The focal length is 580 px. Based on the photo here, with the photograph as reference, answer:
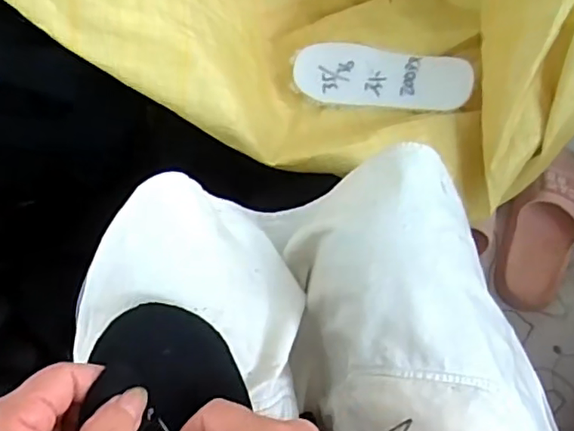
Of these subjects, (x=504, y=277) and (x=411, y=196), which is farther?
(x=504, y=277)

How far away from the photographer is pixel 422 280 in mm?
384

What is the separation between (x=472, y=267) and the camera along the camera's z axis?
40.8cm

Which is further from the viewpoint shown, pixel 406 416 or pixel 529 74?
pixel 529 74

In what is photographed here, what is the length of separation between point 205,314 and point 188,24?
1.091 ft

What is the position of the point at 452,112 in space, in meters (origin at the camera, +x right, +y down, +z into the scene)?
(0.172, -0.107, 0.595)

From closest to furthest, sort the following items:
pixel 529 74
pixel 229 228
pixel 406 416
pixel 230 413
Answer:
pixel 230 413 < pixel 406 416 < pixel 229 228 < pixel 529 74

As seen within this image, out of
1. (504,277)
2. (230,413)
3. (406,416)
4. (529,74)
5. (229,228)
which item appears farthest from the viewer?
(504,277)

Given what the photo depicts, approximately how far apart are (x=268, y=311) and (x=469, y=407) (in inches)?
6.03

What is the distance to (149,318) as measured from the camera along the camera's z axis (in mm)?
350

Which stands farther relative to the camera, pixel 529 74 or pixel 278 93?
pixel 278 93

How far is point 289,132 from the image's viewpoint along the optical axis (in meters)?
0.618

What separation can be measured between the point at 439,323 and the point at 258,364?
0.125 meters

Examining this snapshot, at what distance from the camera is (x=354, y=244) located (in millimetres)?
406

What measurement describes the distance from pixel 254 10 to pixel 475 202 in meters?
0.364

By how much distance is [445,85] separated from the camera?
0.603 metres

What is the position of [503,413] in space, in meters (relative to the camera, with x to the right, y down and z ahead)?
(0.139, 0.127, 0.366)

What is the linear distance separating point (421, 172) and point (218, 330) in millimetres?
179

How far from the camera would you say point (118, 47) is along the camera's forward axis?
554 millimetres

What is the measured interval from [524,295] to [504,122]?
1.212 feet

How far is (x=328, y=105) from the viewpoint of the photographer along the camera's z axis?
637 mm

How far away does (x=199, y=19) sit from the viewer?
0.597 m

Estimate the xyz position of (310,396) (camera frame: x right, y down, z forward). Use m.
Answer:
(0.018, 0.144, 0.462)
